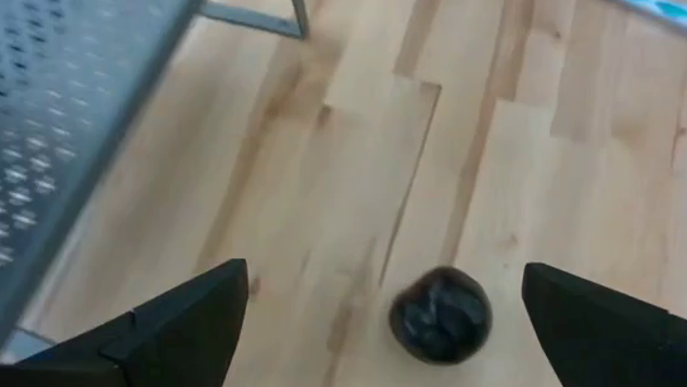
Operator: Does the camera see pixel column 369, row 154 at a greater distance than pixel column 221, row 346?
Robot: yes
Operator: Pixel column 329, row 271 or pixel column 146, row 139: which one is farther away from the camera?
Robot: The more distant is pixel column 146, row 139.
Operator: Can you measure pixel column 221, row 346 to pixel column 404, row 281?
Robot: 200 mm or so.
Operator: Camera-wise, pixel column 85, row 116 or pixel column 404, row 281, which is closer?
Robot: Pixel column 85, row 116 is nearer.
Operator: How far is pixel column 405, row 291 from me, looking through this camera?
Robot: 240 mm or so.
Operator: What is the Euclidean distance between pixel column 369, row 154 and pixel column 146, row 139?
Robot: 180 mm or so.
